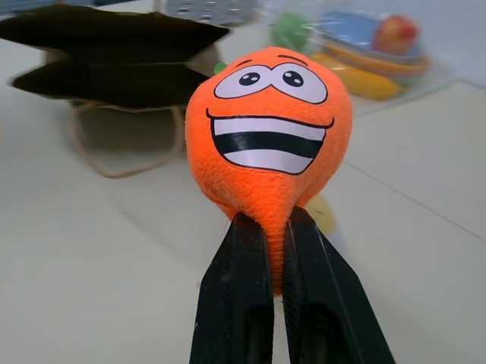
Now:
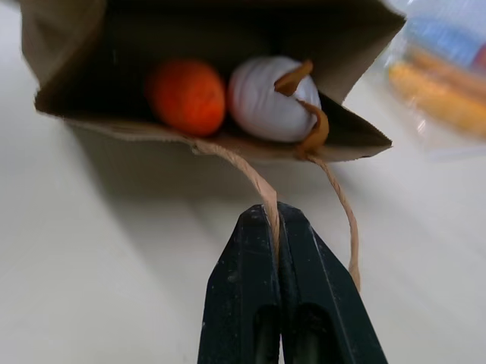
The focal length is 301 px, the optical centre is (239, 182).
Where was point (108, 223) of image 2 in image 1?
[112, 180]
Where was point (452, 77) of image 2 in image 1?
[354, 58]
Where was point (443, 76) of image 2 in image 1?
[347, 58]
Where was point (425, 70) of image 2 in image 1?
[335, 56]
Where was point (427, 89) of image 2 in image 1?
[336, 69]
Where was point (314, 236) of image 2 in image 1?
on the gripper
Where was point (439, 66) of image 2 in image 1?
[344, 51]
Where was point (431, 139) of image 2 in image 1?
hidden
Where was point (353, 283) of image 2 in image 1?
on the gripper
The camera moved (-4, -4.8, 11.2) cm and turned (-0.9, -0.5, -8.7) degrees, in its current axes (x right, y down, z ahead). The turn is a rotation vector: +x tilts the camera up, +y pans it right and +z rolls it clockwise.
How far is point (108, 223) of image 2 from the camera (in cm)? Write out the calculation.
Match in image 1: (112, 180)
Lens distortion: small
With the camera's turn undone = (112, 180) rotated by (0.9, 0.5, 8.7) degrees = (117, 156)
Parallax in y = 156 − 223 = -67 px
Pixels from centre = 156 − 182 = -26 px
Depth = (focal length × move down − pixels from centre × move ahead) / parallax = (301 × (-4.8) − (-26) × 11.2) / (-67) = (-1444.8 − (-291.2)) / (-67) = -1153.6 / (-67) = 17.2 cm
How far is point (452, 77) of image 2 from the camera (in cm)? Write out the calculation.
Match in image 1: (354, 58)
Lens distortion: small
With the camera's turn undone = (354, 58) rotated by (0.9, 0.5, 8.7) degrees = (376, 71)
Parallax in x = 376 − 452 = -76 px
Pixels from centre = 376 − 239 = 137 px
Depth = (focal length × move right − pixels from centre × move ahead) / parallax = (301 × (-4) − 137 × 11.2) / (-76) = (-1204 − 1534.4) / (-76) = -2738.4 / (-76) = 36.0 cm
